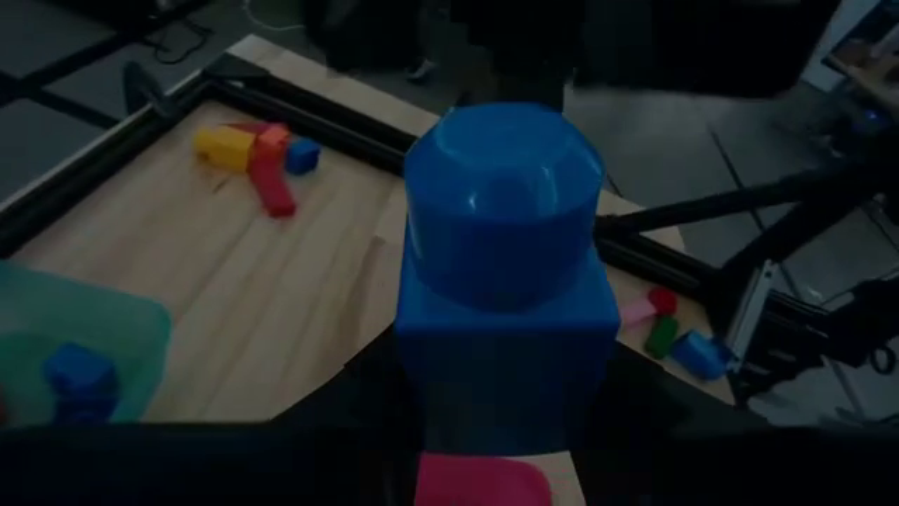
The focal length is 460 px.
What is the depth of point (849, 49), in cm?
456.5
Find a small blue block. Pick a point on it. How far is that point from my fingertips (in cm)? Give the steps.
Where the fingertips would meet: at (494, 336), depth ≈ 11.0 cm
Small blue block: at (304, 149), depth ≈ 50.6 cm
Forward = object depth - fingertip depth = 50.6 - 11.0 = 39.6 cm
Right of the fingertips ≈ -17.6 cm
Down from the fingertips ≈ -13.9 cm
Straight-line distance = √(forward² + right² + down²) = √(39.6² + (-17.6)² + (-13.9)²) = 45.5 cm
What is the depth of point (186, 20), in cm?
214.3
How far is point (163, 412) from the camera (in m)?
0.316
